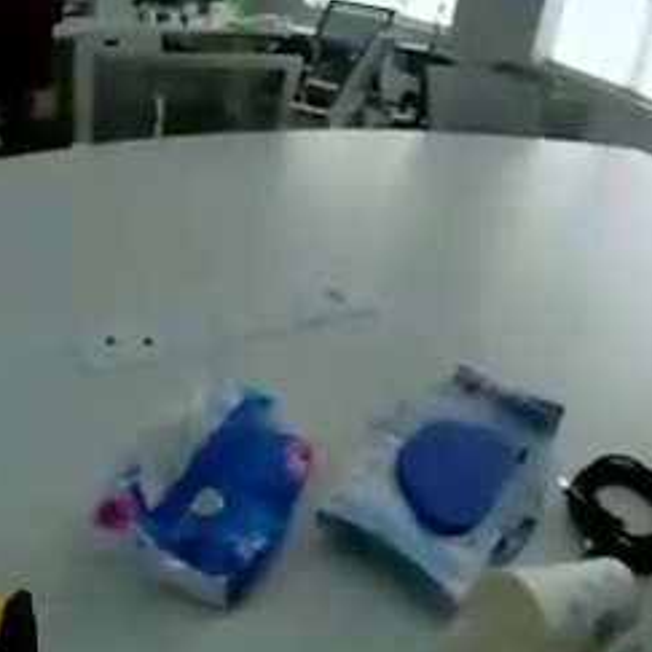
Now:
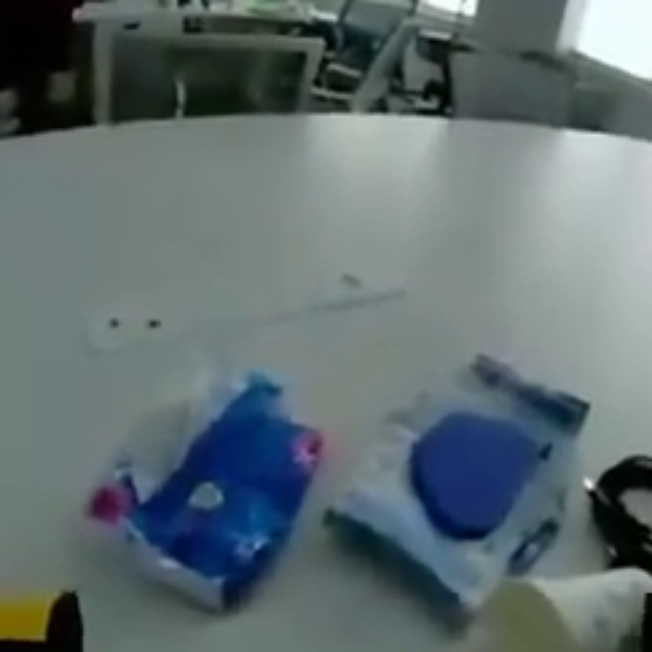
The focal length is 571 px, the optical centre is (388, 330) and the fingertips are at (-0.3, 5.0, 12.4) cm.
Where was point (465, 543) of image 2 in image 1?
[448, 538]
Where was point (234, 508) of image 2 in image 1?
[234, 512]
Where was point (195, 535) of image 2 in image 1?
[196, 538]
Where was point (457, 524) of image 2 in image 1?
[442, 522]
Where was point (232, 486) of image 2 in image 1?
[231, 493]
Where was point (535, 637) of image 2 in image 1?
[515, 623]
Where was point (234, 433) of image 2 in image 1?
[231, 443]
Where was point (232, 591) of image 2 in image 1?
[234, 589]
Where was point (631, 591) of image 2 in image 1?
[607, 580]
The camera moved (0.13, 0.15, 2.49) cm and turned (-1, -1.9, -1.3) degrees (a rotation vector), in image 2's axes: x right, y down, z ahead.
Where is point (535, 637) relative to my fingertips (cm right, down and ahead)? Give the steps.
Same point in image 1: (515, 623)
Lens distortion: too large to triangulate
Depth ≈ 23.2 cm
Right of the camera ≈ 6.8 cm
Down from the camera ≈ 14.2 cm
Offset = (right, down, depth) - fingertips = (6.8, 14.2, 23.2) - (-0.3, 5.0, 12.4) = (7.1, 9.2, 10.8) cm
Between the fingers? no
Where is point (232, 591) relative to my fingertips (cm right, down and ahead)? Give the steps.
Same point in image 1: (234, 589)
Lens distortion: large, but it has little effect on this depth
Corrected for the turn = (234, 589) rotated by (1, 1.9, 1.3) degrees = (250, 572)
Shift in y = 572 - 591 = -19 px
Pixels from centre = 572 - 330 = 242 px
Depth = (focal length * move down - pixels from centre * move ahead) / shift = (571 * 0.15 - 242 * 2.49) / (-19) = (85.65 - 602.58) / (-19) = -516.93 / (-19) = 27.2 cm
Right of the camera ≈ -8.3 cm
Down from the camera ≈ 13.8 cm
Offset = (right, down, depth) - fingertips = (-8.3, 13.8, 27.2) - (-0.3, 5.0, 12.4) = (-8.0, 8.8, 14.8) cm
Between the fingers? no
